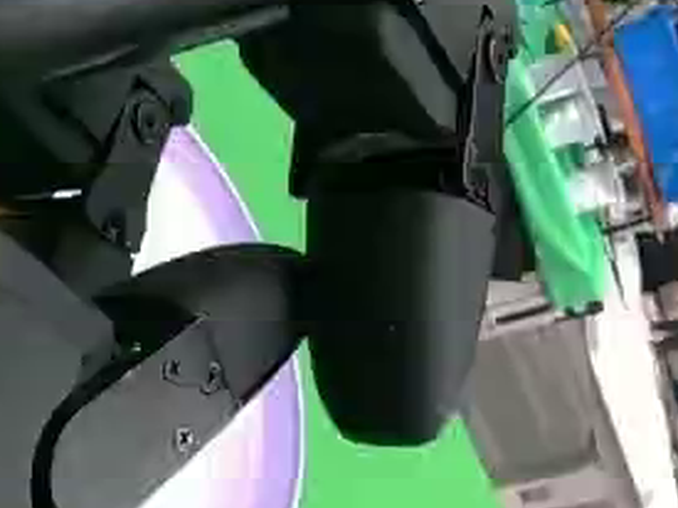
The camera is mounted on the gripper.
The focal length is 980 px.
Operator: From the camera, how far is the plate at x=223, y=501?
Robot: 39.8cm.
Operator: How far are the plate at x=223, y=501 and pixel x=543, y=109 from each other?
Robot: 95.6cm.
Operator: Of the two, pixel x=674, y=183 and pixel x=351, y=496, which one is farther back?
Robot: Pixel x=674, y=183.
